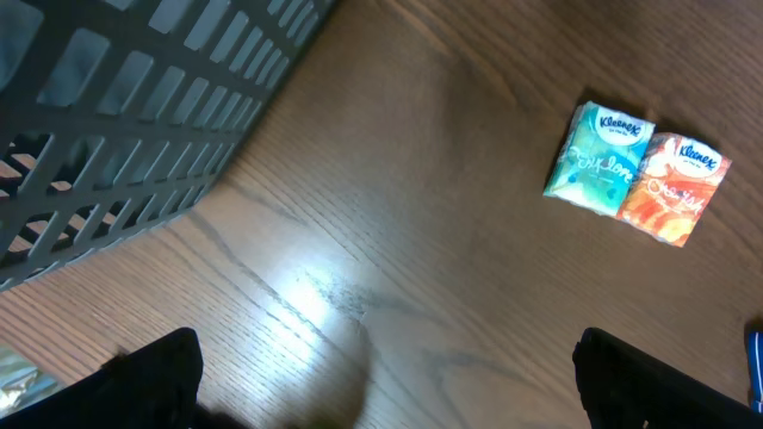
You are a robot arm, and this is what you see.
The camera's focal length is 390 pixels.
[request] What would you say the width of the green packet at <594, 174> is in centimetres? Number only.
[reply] 5.5
